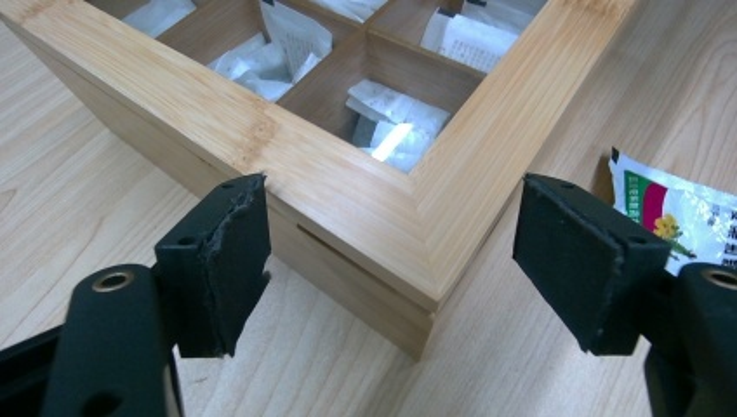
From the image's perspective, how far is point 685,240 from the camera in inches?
6.72

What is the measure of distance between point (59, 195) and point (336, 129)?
0.559ft

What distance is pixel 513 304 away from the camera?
0.17m

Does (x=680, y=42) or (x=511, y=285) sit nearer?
(x=511, y=285)

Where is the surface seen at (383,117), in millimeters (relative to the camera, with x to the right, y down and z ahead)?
(6, -38, 158)

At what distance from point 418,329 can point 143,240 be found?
0.505 ft

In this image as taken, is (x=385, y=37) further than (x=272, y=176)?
Yes

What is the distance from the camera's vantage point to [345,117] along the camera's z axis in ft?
0.55

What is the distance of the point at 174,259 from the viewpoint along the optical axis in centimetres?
6.8

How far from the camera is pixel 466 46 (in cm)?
17.4

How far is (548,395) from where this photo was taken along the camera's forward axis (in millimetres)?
148

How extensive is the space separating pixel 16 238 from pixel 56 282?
42 millimetres

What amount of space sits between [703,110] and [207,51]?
10.65 inches

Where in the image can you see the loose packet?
(687, 218)

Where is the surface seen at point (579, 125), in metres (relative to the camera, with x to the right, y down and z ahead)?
(0.121, -0.047, 0.214)

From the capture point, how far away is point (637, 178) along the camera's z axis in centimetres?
18.6

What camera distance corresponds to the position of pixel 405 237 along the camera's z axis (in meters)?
0.09
